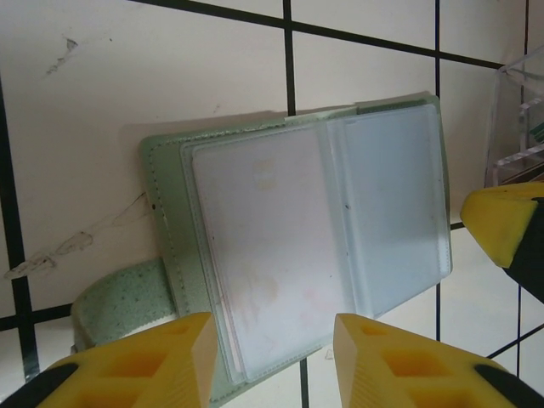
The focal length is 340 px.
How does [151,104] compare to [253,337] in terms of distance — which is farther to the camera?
[253,337]

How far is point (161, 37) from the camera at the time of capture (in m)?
0.114

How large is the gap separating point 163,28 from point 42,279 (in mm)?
90

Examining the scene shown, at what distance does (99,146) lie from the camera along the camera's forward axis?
0.107 meters

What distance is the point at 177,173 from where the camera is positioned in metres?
0.117

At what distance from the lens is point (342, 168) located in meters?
0.152

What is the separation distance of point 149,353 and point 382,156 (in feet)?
0.444

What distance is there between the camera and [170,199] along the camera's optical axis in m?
0.116

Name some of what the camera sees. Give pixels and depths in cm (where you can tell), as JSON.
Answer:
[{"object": "sage-green card holder", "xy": [314, 213], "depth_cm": 14.6}, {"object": "clear plastic box", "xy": [518, 111]}, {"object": "closure strap", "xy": [111, 301], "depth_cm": 11.1}]

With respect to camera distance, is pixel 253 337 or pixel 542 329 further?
pixel 542 329

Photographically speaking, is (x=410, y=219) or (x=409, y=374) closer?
(x=409, y=374)

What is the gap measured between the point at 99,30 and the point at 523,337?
334 millimetres

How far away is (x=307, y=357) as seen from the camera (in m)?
0.154

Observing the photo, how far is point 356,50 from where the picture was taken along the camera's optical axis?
0.157m

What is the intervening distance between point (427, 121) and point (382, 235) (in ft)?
0.231

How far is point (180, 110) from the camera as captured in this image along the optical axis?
119 mm

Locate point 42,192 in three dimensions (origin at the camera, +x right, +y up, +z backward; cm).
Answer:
(-6.9, 0.4, -10.0)

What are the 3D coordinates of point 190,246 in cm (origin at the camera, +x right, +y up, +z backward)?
(-2.8, -1.5, -12.0)
